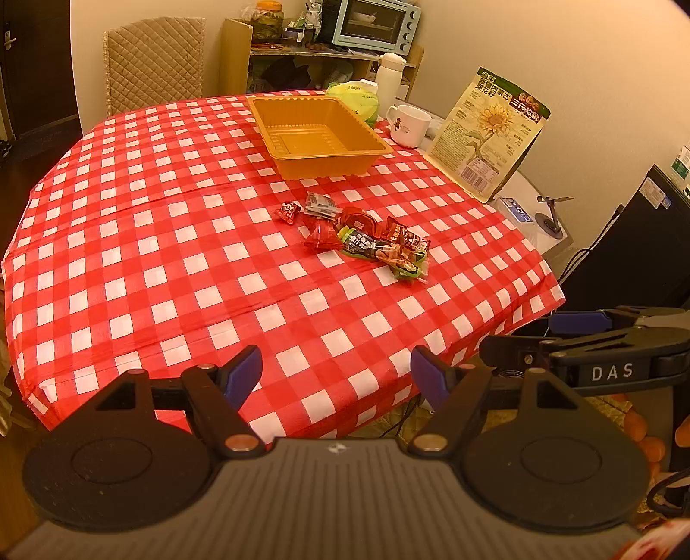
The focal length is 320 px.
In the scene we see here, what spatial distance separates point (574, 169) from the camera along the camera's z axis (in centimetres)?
94.3

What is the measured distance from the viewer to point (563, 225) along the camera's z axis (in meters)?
0.68

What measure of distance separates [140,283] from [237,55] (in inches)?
46.20

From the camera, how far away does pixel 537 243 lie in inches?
23.01

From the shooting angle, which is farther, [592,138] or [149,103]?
[149,103]

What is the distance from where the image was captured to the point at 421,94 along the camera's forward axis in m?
1.46

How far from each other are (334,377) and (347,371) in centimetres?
1.6

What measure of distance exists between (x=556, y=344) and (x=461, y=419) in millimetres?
109

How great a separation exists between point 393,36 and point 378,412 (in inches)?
65.00

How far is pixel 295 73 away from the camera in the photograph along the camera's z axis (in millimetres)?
1383

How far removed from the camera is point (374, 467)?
53 mm

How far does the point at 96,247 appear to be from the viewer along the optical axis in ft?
1.16

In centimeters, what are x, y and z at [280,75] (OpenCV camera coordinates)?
(-28.1, -97.7, 136.4)

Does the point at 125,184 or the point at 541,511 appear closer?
the point at 541,511

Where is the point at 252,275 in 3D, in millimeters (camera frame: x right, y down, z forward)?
(-103, 4, 384)

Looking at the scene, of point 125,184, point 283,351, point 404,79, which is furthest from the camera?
point 404,79

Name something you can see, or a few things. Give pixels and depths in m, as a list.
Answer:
- orange tray [321, 166]: 0.515 m
- checked tablecloth [151, 259]: 0.365 m

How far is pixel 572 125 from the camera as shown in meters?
0.87
